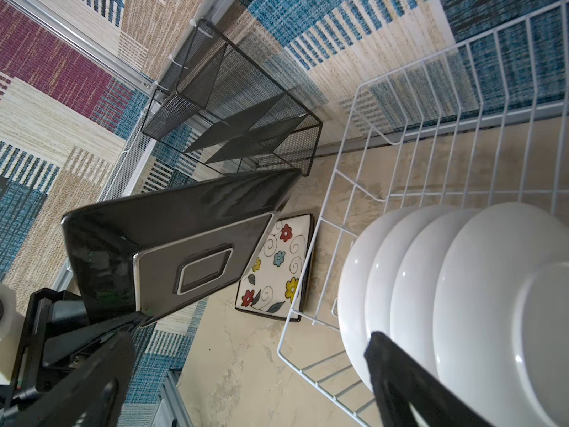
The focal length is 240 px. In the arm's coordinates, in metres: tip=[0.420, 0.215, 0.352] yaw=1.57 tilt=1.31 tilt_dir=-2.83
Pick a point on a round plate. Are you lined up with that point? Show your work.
Round plate: pixel (514, 312)
Where the gripper would land if it went straight down: (484, 403)
Offset right in the picture ≈ 0.072 m
Offset up in the picture ≈ 0.038 m
Picture right, in the arm's axes = (cos(yaw), sin(yaw)) = (cos(1.57), sin(1.57)) = (0.001, 1.000)
Picture up, in the arm's axes = (-sin(yaw), cos(yaw)) = (-1.000, 0.001)
Move = offset right × picture right + offset up × picture up = 0.072 × (0.001, 1.000) + 0.038 × (-1.000, 0.001) = (-0.038, 0.072) m
Goal = tip + move = (0.420, 0.215) + (-0.038, 0.072) = (0.382, 0.287) m
Distance to move = √((-0.038)² + 0.072²) = 0.081 m
Lined up (within 0.02 m)? 0.081 ≥ 0.02, so no
